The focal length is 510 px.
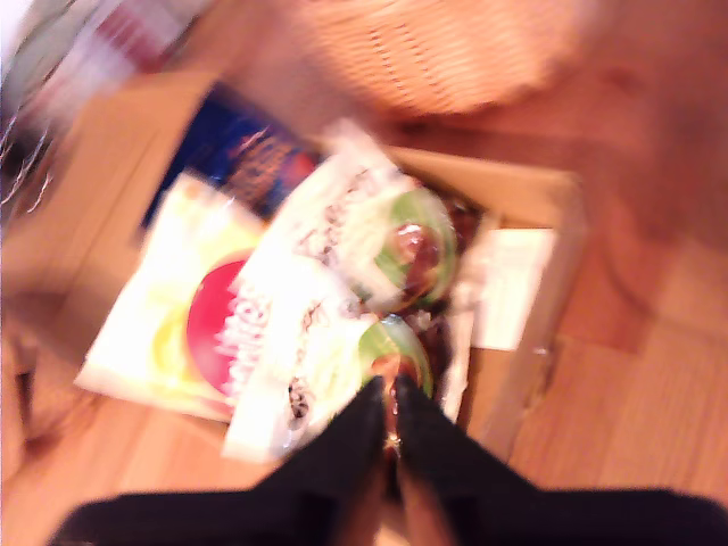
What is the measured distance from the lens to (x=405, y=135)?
413mm

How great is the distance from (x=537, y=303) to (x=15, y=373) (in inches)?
17.34

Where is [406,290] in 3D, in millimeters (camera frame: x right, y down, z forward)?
(21, 7, 312)

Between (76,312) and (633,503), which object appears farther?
(76,312)

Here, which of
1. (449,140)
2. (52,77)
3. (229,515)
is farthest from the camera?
(52,77)

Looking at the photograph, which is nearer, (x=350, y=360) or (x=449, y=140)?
(x=350, y=360)

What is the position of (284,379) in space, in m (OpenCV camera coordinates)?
(-0.052, 0.060, 0.306)

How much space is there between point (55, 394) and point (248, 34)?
1.339 feet

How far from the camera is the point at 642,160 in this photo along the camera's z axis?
32.1 cm

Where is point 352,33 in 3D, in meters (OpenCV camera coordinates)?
(-0.013, -0.161, 0.340)

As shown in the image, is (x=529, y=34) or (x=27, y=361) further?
(x=27, y=361)

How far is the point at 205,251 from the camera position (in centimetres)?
32.1

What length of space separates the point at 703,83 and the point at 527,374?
0.215 m

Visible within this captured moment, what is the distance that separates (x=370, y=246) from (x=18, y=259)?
39.5 cm

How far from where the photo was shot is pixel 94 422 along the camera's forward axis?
1.461ft

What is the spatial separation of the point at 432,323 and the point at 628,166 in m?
0.158

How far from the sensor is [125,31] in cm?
56.2

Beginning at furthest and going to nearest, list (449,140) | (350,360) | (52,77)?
(52,77) → (449,140) → (350,360)

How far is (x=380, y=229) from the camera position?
1.040 feet

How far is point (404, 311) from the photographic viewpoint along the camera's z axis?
312 millimetres

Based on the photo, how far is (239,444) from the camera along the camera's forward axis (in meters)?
0.299

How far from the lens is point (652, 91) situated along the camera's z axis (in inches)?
13.19

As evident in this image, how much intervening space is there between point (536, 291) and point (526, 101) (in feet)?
0.557
